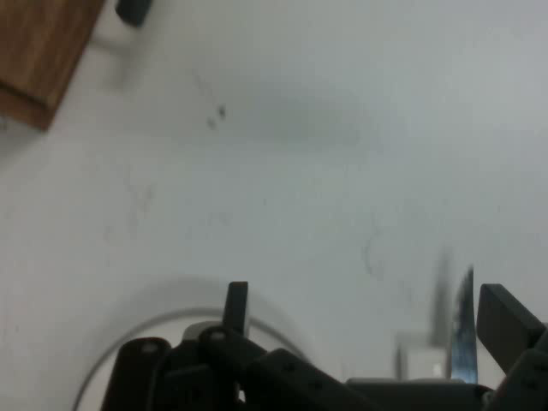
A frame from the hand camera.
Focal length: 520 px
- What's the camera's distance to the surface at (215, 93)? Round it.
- around 0.38 m
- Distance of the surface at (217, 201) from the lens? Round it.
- around 0.38 m
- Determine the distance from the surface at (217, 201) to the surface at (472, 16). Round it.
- around 0.23 m
